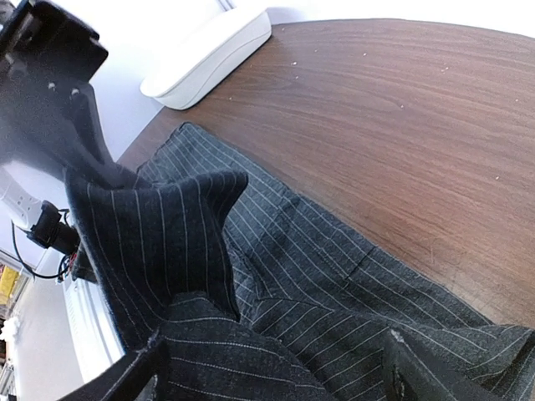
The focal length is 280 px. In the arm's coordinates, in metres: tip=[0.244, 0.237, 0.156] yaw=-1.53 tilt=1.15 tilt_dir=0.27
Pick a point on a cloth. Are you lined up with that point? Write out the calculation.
Cloth: at (320, 292)
Going straight down, the gripper lands at: (356, 366)
Gap right in the picture ≈ -0.022 m
Gap up in the picture ≈ 0.066 m
Picture right, in the arm's axes = (cos(yaw), sin(yaw)) = (cos(-1.53), sin(-1.53)) = (0.041, -0.999)
Picture up, in the arm's axes = (-sin(yaw), cos(yaw)) = (0.999, 0.041)
Move = gap right · picture right + gap up · picture up = -0.022 · (0.041, -0.999) + 0.066 · (0.999, 0.041) = (0.065, 0.025) m
Goal = tip + move = (0.244, 0.237) + (0.065, 0.025) = (0.309, 0.262) m
Length of the move = √(0.065² + 0.025²) = 0.070 m
Lined up (within 0.02 m)? 0.070 ≥ 0.02, so no
